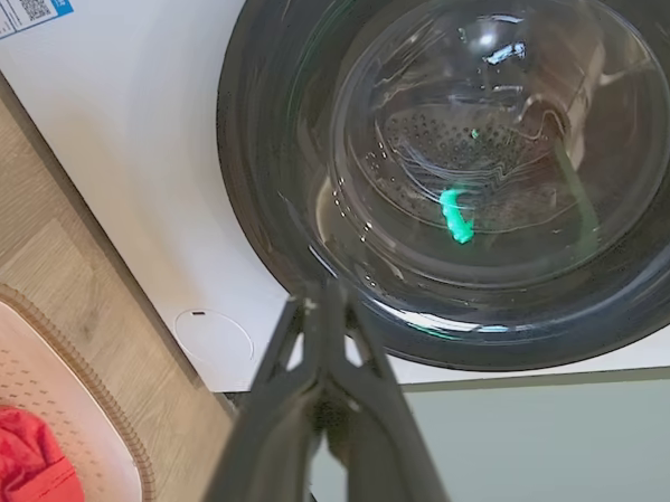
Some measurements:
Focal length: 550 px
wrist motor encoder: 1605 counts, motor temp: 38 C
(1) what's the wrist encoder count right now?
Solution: The wrist motor encoder reads 1605 counts.
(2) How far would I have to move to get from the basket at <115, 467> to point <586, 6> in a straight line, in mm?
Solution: ~540 mm
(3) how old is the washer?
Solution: Can't tell from the photo
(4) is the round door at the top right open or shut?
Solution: Shut
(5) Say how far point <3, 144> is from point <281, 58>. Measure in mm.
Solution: ~332 mm
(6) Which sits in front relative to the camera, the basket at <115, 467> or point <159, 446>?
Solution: the basket at <115, 467>
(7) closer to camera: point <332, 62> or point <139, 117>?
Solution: point <332, 62>
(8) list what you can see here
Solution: Washing machine, pink basket, red cloth, gripper, wood-look floor
